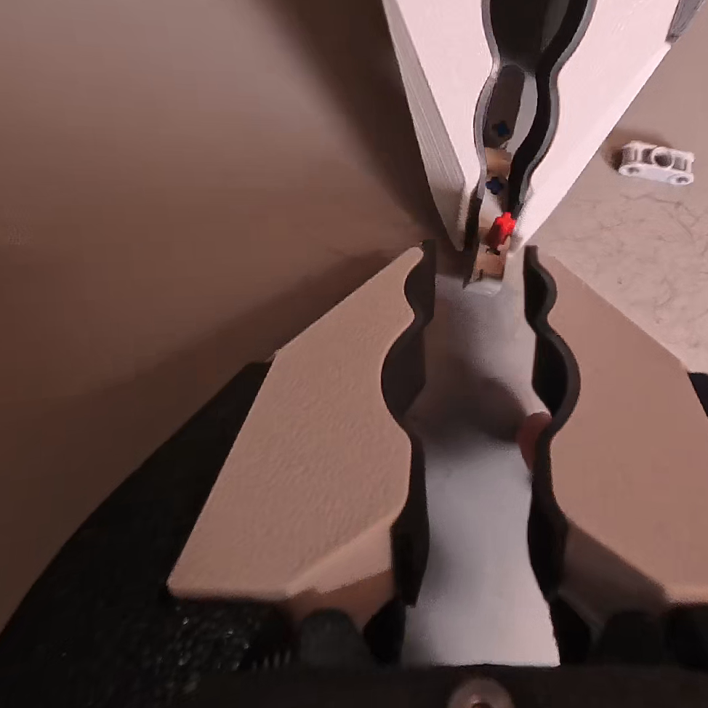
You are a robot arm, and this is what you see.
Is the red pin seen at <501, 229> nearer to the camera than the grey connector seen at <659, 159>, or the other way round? red pin
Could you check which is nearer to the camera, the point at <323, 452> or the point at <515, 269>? point at <323, 452>
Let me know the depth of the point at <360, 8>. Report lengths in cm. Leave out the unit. 16.8
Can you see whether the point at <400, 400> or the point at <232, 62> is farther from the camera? point at <232, 62>
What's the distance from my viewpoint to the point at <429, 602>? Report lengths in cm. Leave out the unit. 14.8
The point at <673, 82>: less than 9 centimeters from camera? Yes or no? no
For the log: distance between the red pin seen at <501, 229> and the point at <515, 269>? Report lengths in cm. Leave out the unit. 3.3
